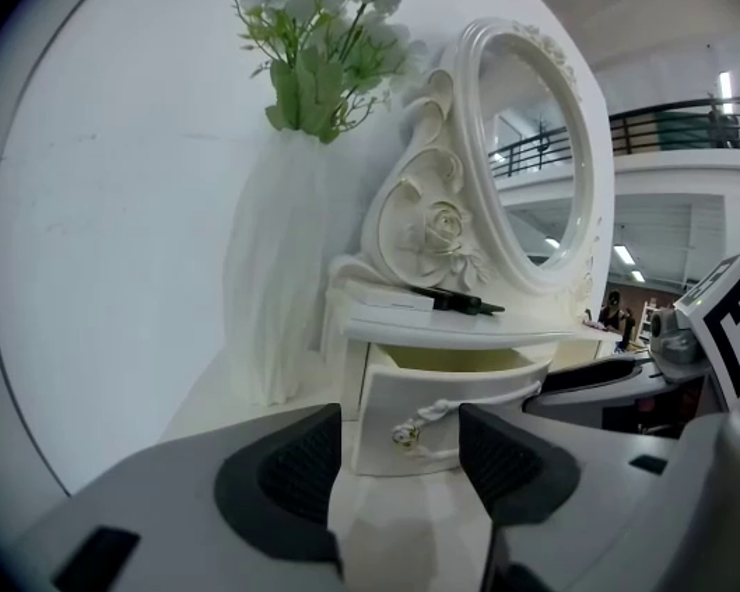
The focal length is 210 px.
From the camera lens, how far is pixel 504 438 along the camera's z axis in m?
0.05

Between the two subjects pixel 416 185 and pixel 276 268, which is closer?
pixel 276 268

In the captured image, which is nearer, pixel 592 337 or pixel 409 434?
pixel 409 434

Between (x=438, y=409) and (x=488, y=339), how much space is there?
68 mm

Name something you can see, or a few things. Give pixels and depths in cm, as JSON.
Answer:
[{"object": "twisted handle", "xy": [410, 430], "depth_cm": 10.0}]

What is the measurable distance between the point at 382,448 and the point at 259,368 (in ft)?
0.34

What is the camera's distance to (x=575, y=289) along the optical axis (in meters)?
0.39

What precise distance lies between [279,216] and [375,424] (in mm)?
135

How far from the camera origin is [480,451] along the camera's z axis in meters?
0.06

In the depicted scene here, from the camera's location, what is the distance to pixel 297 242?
137mm

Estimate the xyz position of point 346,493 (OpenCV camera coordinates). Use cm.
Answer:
(-1.7, 11.0, 9.2)

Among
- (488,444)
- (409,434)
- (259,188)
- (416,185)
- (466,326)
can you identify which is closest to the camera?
(488,444)

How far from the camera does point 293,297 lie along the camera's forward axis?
141 mm

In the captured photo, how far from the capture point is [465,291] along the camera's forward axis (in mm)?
286

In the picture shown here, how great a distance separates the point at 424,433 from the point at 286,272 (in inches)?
5.13

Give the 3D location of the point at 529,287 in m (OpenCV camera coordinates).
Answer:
(0.284, -0.017, 0.314)

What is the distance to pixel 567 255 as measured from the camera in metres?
0.37

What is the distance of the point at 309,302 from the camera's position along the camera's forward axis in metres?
0.15
